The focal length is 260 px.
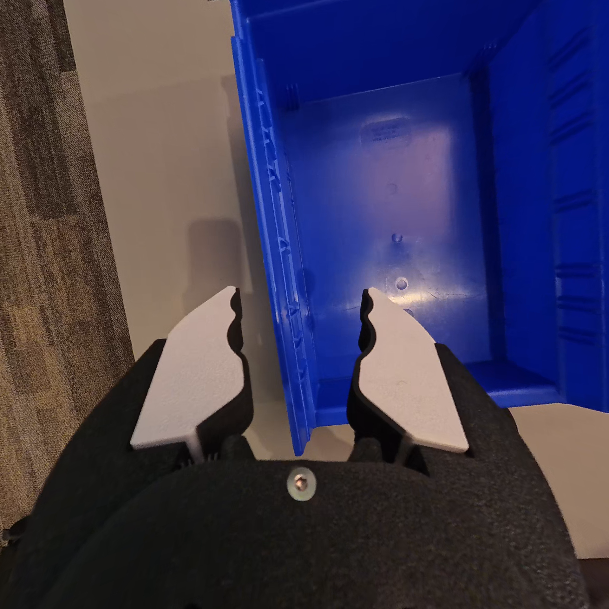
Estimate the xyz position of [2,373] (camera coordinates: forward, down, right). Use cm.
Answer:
(108.8, 29.5, -128.5)

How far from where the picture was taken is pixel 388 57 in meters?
0.198

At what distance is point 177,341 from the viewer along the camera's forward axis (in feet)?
0.292

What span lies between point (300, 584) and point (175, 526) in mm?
22

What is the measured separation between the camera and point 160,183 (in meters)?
0.248

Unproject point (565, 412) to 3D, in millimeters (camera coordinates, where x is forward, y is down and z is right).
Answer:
(249, 105, 254)

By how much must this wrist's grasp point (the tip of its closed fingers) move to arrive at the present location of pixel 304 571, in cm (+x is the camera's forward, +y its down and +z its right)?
(-10.5, 4.9, 0.1)

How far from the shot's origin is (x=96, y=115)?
0.244m

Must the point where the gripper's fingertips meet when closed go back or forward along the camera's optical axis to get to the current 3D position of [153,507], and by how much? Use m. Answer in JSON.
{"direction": "back", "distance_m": 0.099}

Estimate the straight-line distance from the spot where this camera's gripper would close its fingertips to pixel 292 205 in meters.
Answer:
0.124

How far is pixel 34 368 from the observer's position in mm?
1076

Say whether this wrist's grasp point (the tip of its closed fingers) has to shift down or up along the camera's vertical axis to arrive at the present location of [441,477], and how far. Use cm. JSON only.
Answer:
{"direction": "down", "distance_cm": 4.5}

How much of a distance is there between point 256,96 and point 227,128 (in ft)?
0.310

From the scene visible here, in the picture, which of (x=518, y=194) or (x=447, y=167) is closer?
(x=518, y=194)

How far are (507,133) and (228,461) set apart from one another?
0.297 m

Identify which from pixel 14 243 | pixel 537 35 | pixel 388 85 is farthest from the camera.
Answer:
pixel 14 243

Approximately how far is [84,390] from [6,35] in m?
1.372

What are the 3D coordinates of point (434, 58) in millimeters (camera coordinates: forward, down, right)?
(204, -197, 104)

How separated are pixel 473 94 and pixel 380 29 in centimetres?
10.7

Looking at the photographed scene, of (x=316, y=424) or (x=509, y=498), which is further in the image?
(x=316, y=424)

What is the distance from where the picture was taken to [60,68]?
3.091 ft

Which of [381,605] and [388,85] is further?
[388,85]

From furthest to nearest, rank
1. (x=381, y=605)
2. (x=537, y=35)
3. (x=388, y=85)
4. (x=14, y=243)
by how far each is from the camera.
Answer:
1. (x=14, y=243)
2. (x=388, y=85)
3. (x=537, y=35)
4. (x=381, y=605)

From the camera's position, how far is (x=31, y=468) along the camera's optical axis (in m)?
1.125

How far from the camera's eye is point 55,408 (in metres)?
1.088

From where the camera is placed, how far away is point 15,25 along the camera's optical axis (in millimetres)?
937

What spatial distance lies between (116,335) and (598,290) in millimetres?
1298
